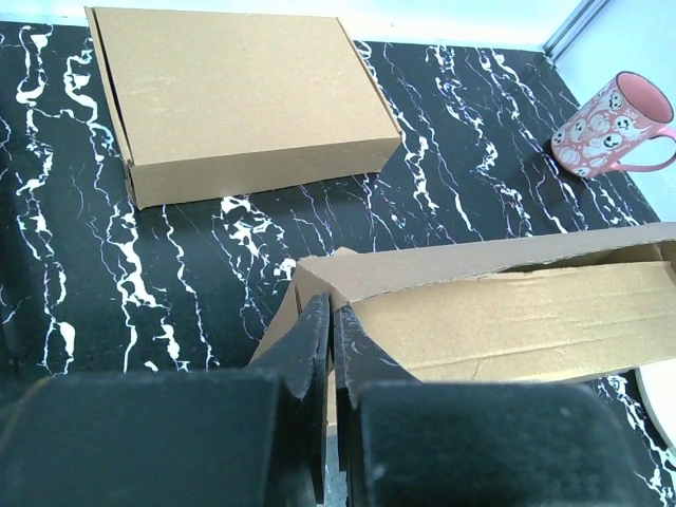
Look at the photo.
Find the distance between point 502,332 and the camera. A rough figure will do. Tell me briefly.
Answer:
Point 502,332 lies at roughly 19 centimetres from the camera.
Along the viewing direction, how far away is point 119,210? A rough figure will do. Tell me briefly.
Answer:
The depth of point 119,210 is 36 centimetres.
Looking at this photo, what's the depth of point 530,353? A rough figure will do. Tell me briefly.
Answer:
The range from the camera to point 530,353 is 19 centimetres.
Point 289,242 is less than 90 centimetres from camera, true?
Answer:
Yes
